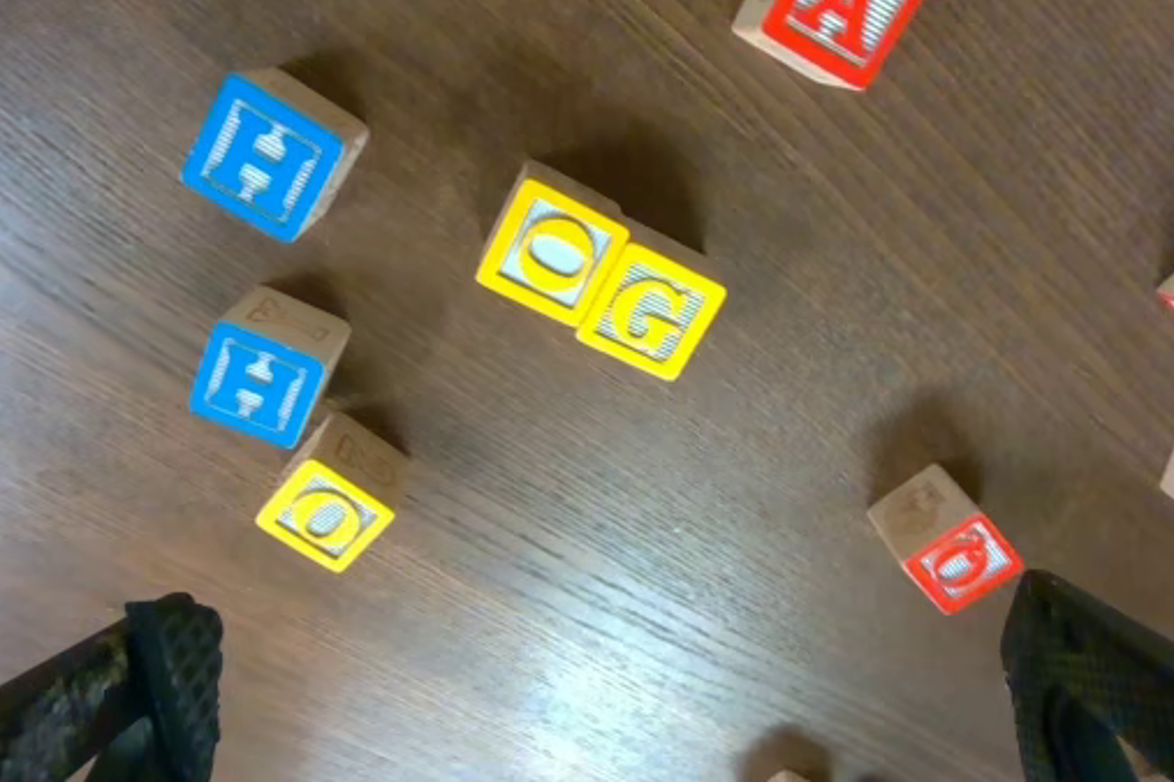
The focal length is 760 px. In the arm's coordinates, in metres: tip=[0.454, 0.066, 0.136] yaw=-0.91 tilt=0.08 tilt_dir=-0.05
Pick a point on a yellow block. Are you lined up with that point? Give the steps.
Yellow block: pixel (658, 304)
Where the gripper would land: (563, 327)
Gap right in the picture ≈ 0.026 m
Gap up in the picture ≈ 0.006 m
Picture right, in the arm's axes = (cos(yaw), sin(yaw)) = (cos(-0.91), sin(-0.91)) = (0.614, -0.790)
Picture up, in the arm's axes = (-sin(yaw), cos(yaw)) = (0.790, 0.614)
Move = gap right × picture right + gap up × picture up = 0.026 × (0.614, -0.790) + 0.006 × (0.790, 0.614) = (0.021, -0.017) m
Target = tip + move = (0.454, 0.066) + (0.021, -0.017) = (0.475, 0.049) m
Length of the move = √(0.021² + (-0.017)²) = 0.027 m
Lined up (within 0.02 m)? 0.027 ≥ 0.02, so no
